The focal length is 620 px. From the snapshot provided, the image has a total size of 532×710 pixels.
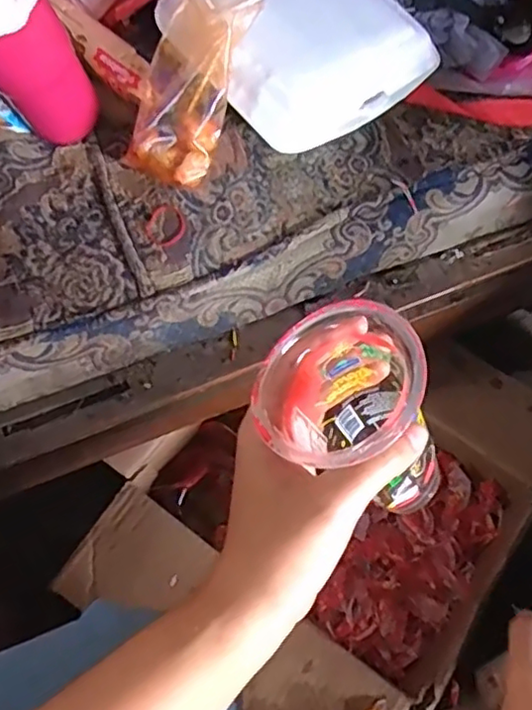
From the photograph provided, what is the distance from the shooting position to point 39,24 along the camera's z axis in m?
0.41

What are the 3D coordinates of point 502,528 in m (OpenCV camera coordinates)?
(0.250, 0.182, 0.659)

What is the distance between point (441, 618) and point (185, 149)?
50.7 cm

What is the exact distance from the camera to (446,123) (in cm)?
52.6

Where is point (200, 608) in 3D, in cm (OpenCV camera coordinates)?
(-2.5, 9.8, 24.5)

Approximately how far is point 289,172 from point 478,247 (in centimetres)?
18.2

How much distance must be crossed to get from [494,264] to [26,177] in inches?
15.69

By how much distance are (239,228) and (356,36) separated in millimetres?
185

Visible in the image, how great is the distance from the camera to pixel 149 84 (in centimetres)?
46.9

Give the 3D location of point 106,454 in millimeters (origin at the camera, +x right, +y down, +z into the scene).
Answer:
(-137, 85, 540)

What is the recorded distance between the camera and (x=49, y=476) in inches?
20.83

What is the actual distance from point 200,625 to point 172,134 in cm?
35.1

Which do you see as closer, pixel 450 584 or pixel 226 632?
pixel 226 632

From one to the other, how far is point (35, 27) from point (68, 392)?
0.26m

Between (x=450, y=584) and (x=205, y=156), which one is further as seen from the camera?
(x=450, y=584)

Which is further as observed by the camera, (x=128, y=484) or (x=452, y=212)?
(x=128, y=484)

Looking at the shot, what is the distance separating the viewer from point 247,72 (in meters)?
0.46

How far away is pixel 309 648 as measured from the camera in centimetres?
57.4

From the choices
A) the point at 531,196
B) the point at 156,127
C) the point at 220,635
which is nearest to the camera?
the point at 220,635

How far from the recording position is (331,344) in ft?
0.89

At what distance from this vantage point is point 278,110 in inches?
18.27

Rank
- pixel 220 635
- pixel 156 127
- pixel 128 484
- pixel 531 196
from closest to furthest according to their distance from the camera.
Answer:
pixel 220 635 < pixel 156 127 < pixel 531 196 < pixel 128 484

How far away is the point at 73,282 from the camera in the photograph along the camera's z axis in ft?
1.51
